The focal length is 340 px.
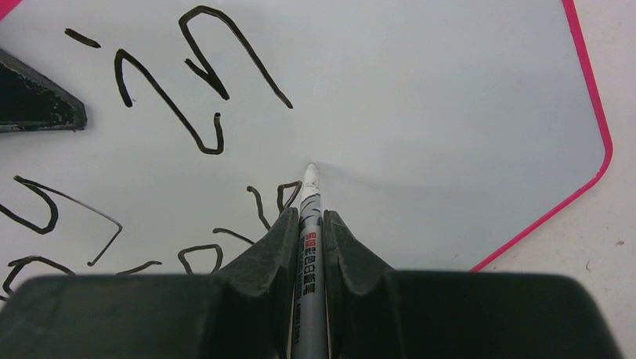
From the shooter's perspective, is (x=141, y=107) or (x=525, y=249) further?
(x=525, y=249)

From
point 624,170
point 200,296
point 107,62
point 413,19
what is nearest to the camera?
point 200,296

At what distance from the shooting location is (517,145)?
223mm

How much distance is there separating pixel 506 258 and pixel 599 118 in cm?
12.2

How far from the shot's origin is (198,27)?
0.501ft

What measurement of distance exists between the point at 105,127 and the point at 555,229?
0.318 m

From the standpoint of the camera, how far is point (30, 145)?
157 mm

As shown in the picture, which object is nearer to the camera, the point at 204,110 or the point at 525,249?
the point at 204,110

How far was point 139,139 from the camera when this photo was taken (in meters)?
0.167

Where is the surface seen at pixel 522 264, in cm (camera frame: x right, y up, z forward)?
(16.4, -6.8, 27.1)

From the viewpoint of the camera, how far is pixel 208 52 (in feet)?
0.518

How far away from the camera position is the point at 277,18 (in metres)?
0.159

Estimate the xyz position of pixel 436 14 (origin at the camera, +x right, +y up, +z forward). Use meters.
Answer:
(0.062, 0.086, 0.175)

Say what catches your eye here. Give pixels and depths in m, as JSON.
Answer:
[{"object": "white marker pen", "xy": [310, 193], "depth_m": 0.157}]

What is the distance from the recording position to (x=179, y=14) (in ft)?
0.488

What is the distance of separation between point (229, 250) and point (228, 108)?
8.6 centimetres

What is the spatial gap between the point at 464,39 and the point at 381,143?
0.072 meters

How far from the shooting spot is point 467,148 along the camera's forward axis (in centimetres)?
21.4
